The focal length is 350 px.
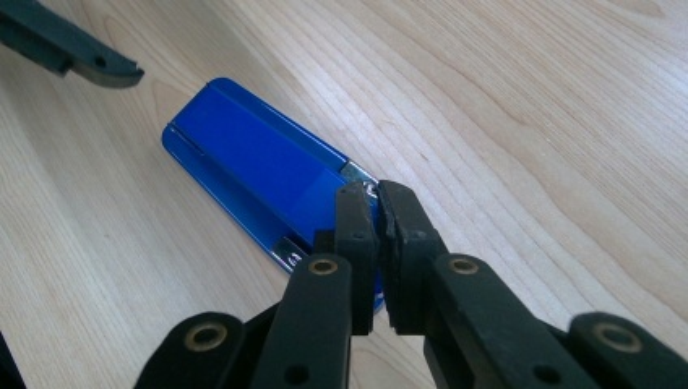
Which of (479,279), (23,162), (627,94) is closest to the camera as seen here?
(479,279)

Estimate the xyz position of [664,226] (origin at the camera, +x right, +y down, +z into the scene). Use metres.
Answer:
(0.139, 0.014, 0.152)

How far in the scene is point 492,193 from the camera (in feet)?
0.531

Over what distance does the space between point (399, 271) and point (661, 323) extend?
0.139 meters

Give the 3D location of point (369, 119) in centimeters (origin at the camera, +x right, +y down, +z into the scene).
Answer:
(1.3, -3.8, 17.7)

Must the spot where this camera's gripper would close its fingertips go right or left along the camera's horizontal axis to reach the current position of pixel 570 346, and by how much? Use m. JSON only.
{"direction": "right", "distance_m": 0.028}

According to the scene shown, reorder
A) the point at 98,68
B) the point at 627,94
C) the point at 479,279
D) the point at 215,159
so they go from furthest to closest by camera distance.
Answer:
the point at 627,94 → the point at 215,159 → the point at 98,68 → the point at 479,279

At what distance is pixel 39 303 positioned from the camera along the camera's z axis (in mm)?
168

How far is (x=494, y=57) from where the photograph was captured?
179 mm

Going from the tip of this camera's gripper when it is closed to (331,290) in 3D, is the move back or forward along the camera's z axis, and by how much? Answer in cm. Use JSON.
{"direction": "back", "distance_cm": 4.9}

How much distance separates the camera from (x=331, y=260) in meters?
0.072

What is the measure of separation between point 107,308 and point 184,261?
41 mm

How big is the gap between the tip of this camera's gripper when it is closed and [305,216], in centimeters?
2.9

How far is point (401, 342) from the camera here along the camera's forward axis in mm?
149

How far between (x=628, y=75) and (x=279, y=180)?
0.175 m

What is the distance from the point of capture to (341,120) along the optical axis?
0.178 meters

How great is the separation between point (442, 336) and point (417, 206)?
0.032 m

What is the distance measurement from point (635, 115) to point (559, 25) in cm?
5.9

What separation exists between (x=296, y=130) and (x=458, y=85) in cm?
8.5

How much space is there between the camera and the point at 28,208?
0.181m

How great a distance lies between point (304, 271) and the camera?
0.069m

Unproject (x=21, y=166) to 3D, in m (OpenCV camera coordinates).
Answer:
(-0.172, -0.015, 0.188)

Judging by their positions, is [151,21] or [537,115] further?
[151,21]

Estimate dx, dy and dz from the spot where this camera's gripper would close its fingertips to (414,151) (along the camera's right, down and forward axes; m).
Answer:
(0.026, -0.027, 0.058)

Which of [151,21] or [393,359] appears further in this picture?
[151,21]

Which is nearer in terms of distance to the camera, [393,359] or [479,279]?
[479,279]

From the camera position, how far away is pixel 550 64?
17.6 centimetres
